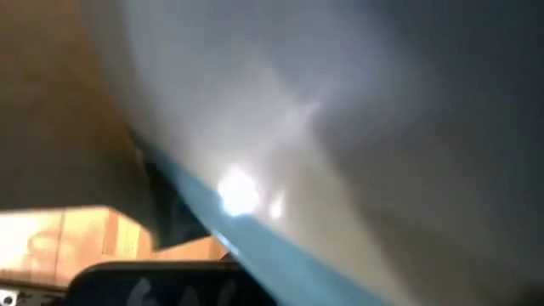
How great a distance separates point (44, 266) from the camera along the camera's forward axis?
0.336 meters

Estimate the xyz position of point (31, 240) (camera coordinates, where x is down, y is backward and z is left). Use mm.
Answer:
(105, -339, 303)

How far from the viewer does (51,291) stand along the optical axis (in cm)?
33.1

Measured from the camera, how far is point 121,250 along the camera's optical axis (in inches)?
13.03

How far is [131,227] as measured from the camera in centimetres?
33.1

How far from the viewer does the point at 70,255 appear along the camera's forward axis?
335 millimetres

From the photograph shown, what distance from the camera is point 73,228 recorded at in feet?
1.102

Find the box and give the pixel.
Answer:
[340, 127]

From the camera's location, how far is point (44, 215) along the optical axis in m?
0.339

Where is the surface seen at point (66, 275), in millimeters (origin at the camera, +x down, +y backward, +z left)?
(147, -334, 255)

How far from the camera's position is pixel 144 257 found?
12.94 inches
